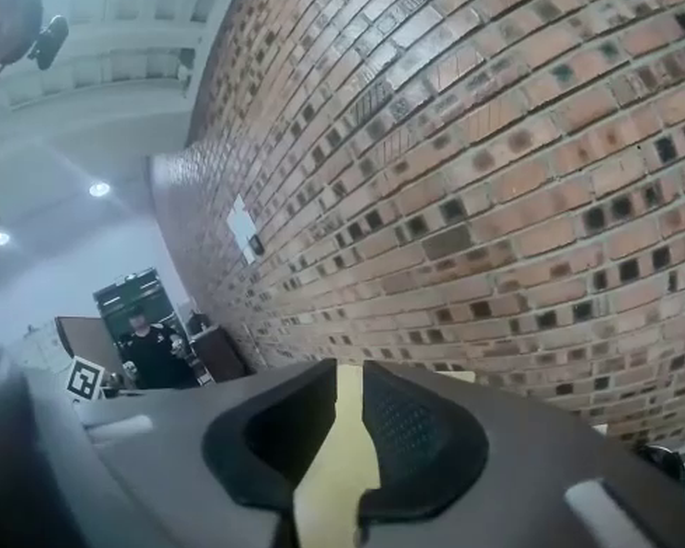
Operator: Work out which of the point at <422, 149> and the point at <343, 233> is closer to the camera.
1) the point at <343, 233>
2) the point at <422, 149>
Robot: 2
Operator: How far from the camera would you say the point at <273, 121> is?
1) 60 centimetres
2) 120 centimetres
Robot: 1
Operator: Less than 110 centimetres from the camera: is that where the point at <324, 205> is?
1) No
2) Yes
Robot: 2
Operator: As seen in the photo, which lies farther from the camera: the point at <189, 187> or the point at <516, 285>?
1) the point at <516, 285>
2) the point at <189, 187>
Robot: 2
Operator: Depth to the point at <297, 285>, please.
1) 92 centimetres
2) 330 centimetres
3) 48 centimetres
4) 174 centimetres
Robot: 1
Operator: Estimate how far the point at <516, 285> lies from the point at <343, 233> in the physical scene.
1) 22 centimetres
2) 32 centimetres
3) 46 centimetres
Robot: 3
